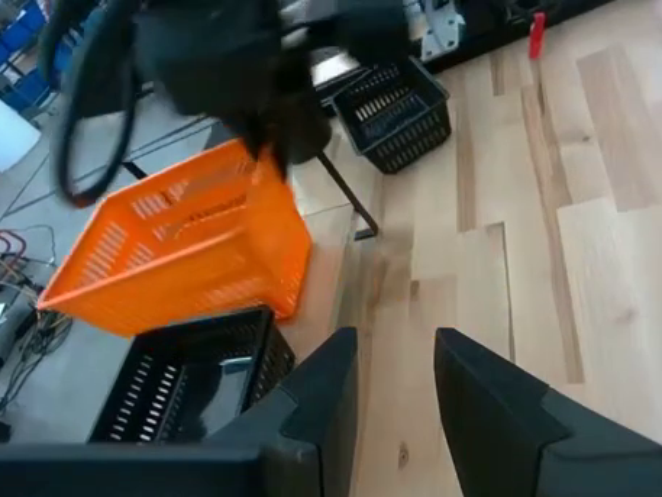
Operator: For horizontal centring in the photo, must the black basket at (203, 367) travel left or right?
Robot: right
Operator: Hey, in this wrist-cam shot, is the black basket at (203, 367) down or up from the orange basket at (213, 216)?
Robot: down
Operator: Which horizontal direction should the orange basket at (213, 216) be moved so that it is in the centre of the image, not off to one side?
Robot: right
